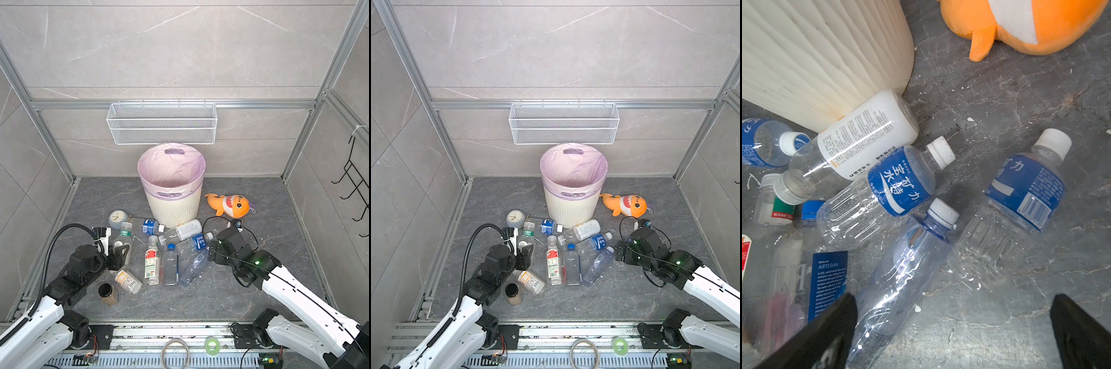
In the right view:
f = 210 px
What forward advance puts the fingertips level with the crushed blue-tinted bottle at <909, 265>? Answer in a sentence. The approach depth from the fingertips to the crushed blue-tinted bottle at <909, 265> is about 8.4 cm.
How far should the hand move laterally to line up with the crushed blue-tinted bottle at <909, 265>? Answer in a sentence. Relative to the jaws, the side-to-side position of the crushed blue-tinted bottle at <909, 265> is 4.1 cm to the left.
